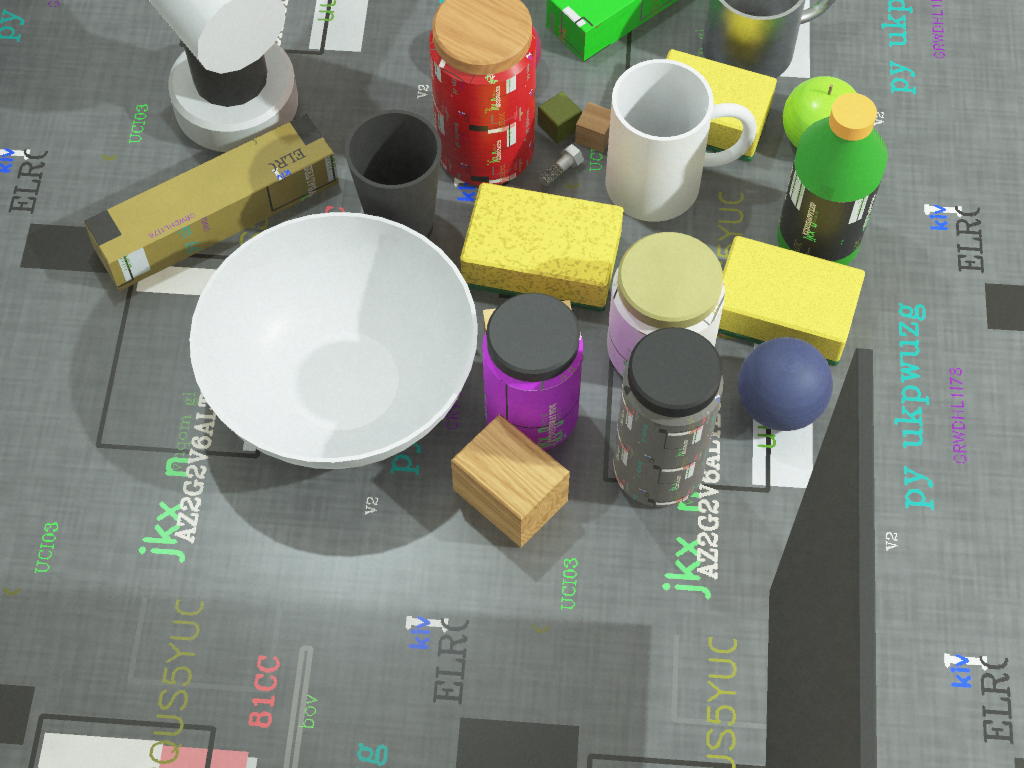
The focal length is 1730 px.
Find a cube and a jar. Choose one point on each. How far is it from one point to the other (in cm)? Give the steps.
Cube: at (593, 127), depth ≈ 131.9 cm
Jar: at (484, 88), depth ≈ 121.0 cm
Gap across the image ≈ 8.2 cm
Depth gap = 131.9 - 121.0 = 10.9 cm
Distance = √(gap across the image² + depth gap²) = √(8.2² + 10.9²) = 13.6 cm
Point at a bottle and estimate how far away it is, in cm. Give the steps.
Position in the image: (834, 182)
Edges: (793, 163), (878, 187)
Size in the image = √((878 - 793)² + (187 - 163)²) = 88 px
Physical size ≈ 6.1 cm
Distance from the camera = focal length × physical size / size in the image = 1730 × 6.1 / 88 = 119.9 cm
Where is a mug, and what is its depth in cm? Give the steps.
Position in the image: (665, 163)
Edges: (613, 89), (700, 176)
Size in the image = √((700 - 613)² + (176 - 89)²) = 123 px
Physical size ≈ 9.2 cm
Distance from the camera = focal length × physical size / size in the image = 1730 × 9.2 / 123 = 129.4 cm
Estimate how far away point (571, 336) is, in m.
1.125
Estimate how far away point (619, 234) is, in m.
1.275
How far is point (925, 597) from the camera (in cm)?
116.5
